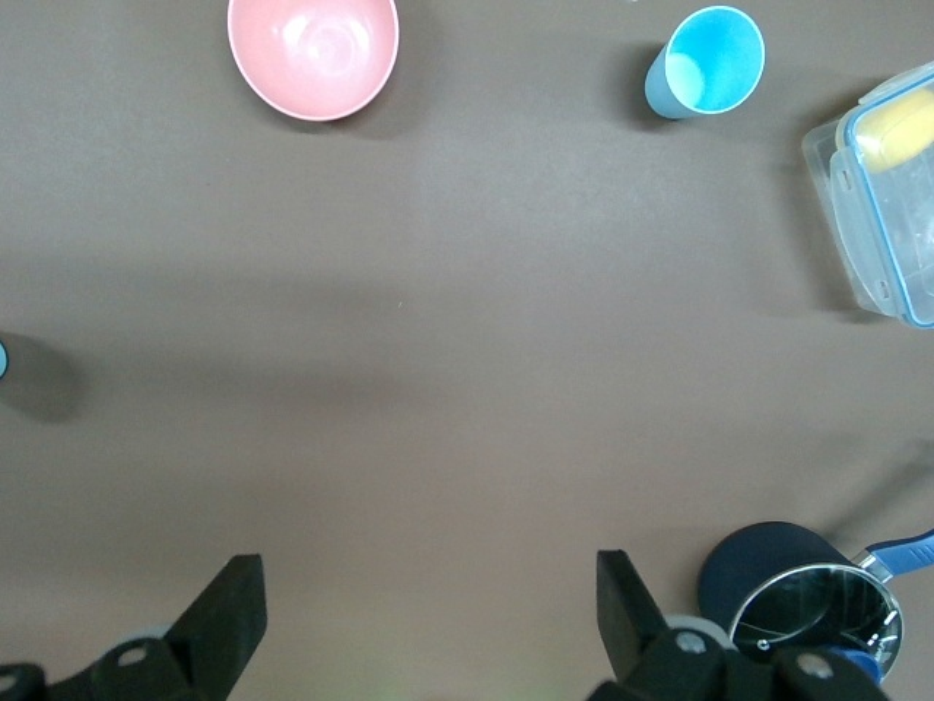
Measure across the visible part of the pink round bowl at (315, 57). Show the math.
Actual size ≈ 12.8 cm
Opposite edges: (235, 60), (394, 60)
Apparent size = 394 - 235 = 159 px
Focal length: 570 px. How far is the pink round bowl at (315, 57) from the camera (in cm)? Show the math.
Depth = focal length * actual size / apparent size = 570 * 12.8 / 159 = 45.9 cm
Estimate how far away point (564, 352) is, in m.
0.556
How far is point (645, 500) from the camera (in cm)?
59.6
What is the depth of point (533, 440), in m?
0.578
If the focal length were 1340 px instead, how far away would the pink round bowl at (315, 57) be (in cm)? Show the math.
Depth = focal length * actual size / apparent size = 1340 * 12.8 / 159 = 107.9 cm
